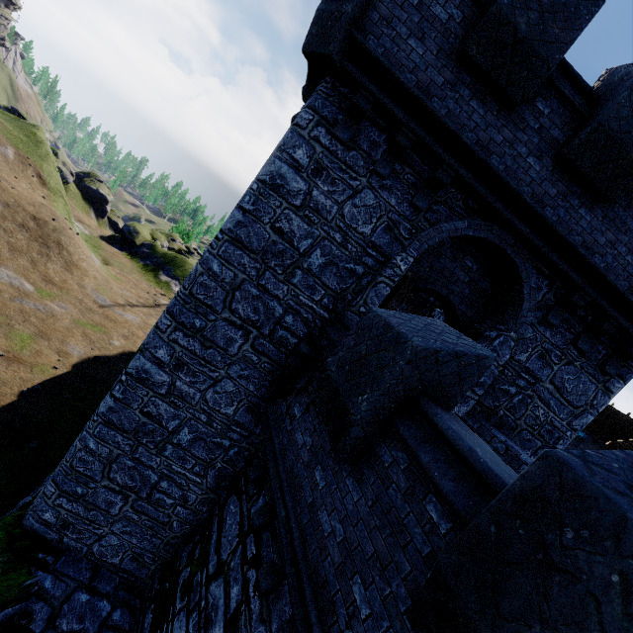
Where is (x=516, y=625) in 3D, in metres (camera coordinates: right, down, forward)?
(1.19, 1.84, 1.89)

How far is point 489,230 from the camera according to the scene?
6.54 meters

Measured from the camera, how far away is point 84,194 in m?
48.6

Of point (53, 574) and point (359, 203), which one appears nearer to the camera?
point (359, 203)

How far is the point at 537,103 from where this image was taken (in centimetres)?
569

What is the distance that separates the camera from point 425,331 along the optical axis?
433 cm

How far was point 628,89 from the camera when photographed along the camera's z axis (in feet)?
17.2

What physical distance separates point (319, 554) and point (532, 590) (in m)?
2.65

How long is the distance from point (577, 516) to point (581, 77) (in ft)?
24.1

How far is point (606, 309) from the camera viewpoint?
673cm

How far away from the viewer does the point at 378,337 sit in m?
4.33

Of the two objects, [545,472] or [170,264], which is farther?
[170,264]

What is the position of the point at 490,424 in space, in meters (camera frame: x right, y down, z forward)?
(4.05, 2.53, 7.38)

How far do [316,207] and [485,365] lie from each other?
13.7ft

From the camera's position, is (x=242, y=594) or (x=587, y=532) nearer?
(x=587, y=532)

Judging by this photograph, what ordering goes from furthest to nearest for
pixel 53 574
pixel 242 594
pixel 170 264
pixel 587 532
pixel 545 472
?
pixel 170 264, pixel 53 574, pixel 242 594, pixel 545 472, pixel 587 532

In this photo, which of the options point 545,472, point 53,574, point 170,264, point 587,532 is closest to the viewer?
point 587,532

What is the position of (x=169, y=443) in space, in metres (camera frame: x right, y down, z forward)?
(-3.35, 2.90, 7.21)

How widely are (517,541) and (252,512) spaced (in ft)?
16.5

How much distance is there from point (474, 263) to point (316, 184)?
14.7 ft

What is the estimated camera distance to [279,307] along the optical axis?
669 cm

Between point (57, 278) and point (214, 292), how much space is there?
20.5m

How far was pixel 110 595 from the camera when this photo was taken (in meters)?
7.64
